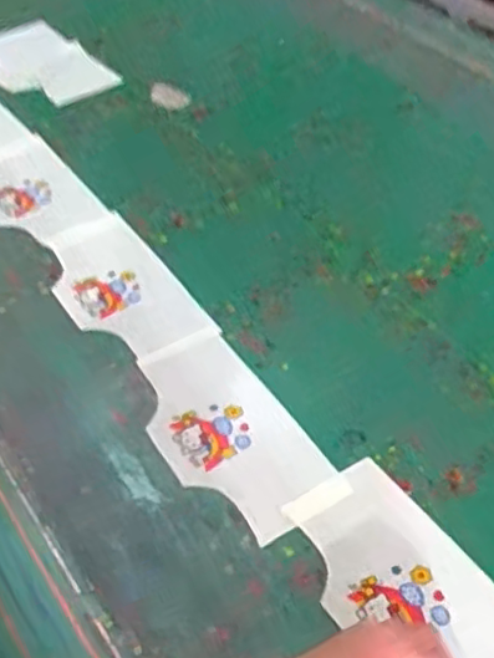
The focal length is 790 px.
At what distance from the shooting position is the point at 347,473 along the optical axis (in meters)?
0.782

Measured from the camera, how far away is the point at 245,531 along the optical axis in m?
0.739

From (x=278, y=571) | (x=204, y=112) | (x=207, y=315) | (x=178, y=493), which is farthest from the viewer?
(x=204, y=112)

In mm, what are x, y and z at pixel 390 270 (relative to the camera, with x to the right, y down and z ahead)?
(179, -71, 991)

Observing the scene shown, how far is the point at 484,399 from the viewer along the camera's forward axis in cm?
83.6

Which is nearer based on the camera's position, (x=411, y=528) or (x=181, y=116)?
(x=411, y=528)

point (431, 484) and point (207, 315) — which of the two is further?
point (207, 315)

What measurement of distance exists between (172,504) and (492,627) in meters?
0.319

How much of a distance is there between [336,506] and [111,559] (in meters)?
0.219

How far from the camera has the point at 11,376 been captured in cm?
92.3

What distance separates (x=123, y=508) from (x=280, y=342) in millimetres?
261

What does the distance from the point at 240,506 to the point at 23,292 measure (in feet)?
1.424

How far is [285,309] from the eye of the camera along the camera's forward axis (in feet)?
3.113

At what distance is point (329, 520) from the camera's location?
744mm

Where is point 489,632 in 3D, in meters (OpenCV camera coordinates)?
(0.210, 0.264, 0.658)

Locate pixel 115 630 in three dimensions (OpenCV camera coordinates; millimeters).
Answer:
(-115, 264, 679)

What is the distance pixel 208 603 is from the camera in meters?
0.682

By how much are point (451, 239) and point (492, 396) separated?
27.1 cm

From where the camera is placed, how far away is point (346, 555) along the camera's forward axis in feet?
2.344

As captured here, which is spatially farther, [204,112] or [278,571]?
[204,112]

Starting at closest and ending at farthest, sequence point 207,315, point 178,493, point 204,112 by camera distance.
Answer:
point 178,493
point 207,315
point 204,112

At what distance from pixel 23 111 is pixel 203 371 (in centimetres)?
66.9

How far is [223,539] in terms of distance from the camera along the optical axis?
73.5 centimetres
